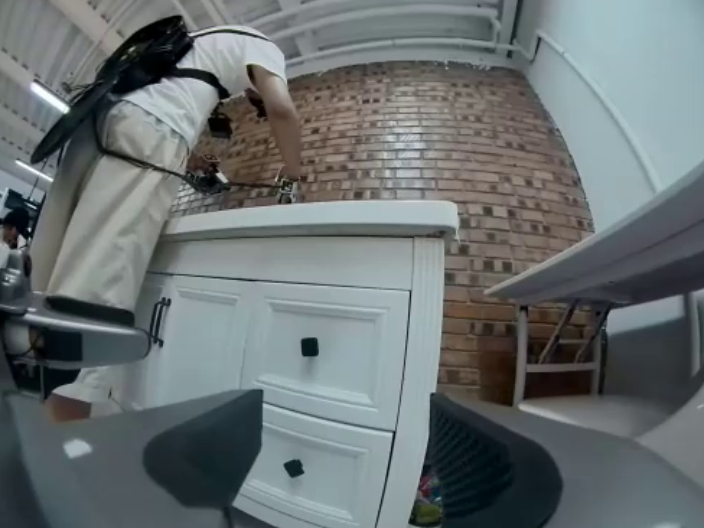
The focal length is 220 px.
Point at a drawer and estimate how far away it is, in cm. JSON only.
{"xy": [325, 349], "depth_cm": 35.5}
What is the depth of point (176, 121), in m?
0.40
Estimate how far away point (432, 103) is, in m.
0.97
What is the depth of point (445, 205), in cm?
31.6
